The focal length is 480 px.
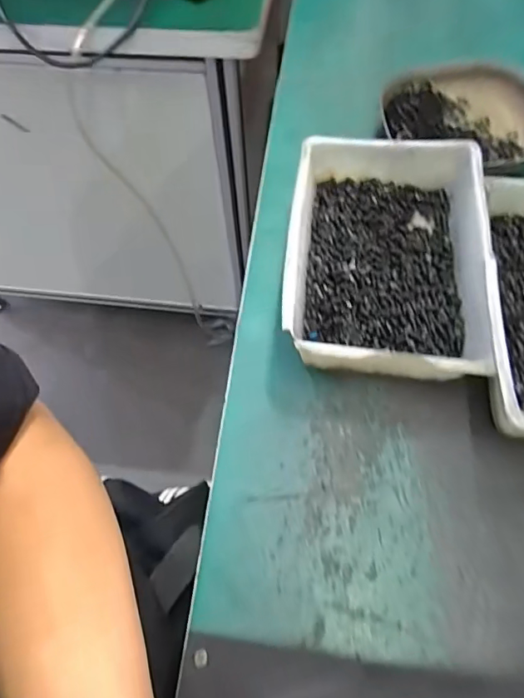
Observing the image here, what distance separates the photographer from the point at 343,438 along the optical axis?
0.330m

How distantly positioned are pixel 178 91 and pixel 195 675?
2.152 feet

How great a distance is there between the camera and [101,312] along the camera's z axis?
3.848 feet

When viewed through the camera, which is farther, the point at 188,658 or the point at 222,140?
the point at 222,140

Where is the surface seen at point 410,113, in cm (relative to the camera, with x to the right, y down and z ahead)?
(14.3, -22.7, 45.7)

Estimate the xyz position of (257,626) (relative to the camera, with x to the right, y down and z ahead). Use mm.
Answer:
(-3, 163, 280)

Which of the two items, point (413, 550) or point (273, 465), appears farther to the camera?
point (273, 465)

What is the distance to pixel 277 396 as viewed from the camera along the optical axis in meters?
0.344

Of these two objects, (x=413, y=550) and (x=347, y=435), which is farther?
(x=347, y=435)

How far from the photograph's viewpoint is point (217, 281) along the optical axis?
1033 millimetres

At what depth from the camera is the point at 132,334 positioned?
120.0cm

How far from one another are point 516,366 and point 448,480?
0.091m

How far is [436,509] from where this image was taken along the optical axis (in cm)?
30.4

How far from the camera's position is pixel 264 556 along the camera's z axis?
0.298 meters

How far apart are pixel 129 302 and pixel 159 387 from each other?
0.786 ft

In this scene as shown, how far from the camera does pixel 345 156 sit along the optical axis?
39.8 cm

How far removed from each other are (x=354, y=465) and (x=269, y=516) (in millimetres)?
66

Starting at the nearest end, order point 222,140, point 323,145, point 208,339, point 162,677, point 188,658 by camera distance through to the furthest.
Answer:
point 188,658 → point 162,677 → point 323,145 → point 222,140 → point 208,339

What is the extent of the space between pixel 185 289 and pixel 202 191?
31.5cm

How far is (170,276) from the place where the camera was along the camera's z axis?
1052 mm

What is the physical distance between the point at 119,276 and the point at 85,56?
0.549 meters

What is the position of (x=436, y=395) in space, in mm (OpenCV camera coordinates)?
(124, 33, 338)

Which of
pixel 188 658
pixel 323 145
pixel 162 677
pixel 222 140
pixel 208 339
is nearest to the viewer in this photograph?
pixel 188 658
